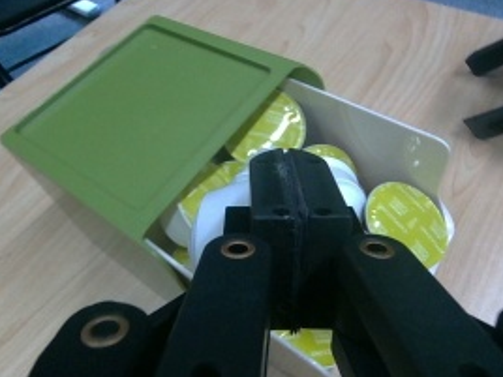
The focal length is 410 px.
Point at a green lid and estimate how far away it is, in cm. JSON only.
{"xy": [124, 134], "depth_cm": 23.0}
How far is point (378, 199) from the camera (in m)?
0.237
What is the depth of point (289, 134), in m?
0.255
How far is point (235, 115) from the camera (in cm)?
22.4
